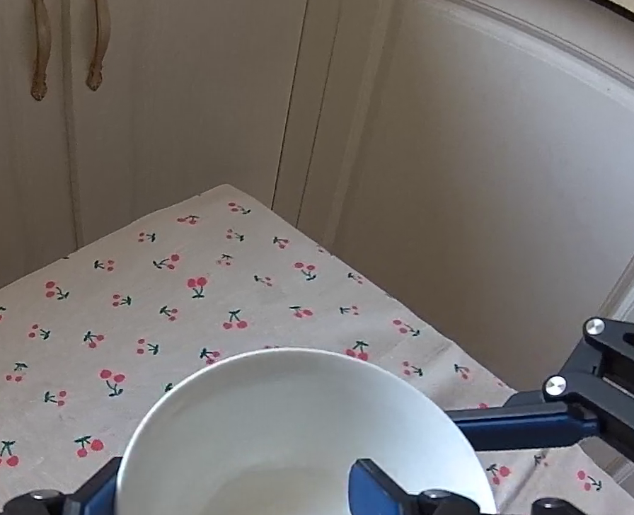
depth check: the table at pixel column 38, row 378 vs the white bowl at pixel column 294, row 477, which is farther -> the table
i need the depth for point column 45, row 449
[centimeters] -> about 21.6 cm
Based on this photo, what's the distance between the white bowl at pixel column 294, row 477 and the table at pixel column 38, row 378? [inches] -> about 6.5 in
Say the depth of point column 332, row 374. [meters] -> about 0.162 m
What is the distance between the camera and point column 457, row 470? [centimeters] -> about 15.0 cm
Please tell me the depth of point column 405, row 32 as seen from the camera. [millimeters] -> about 657 mm
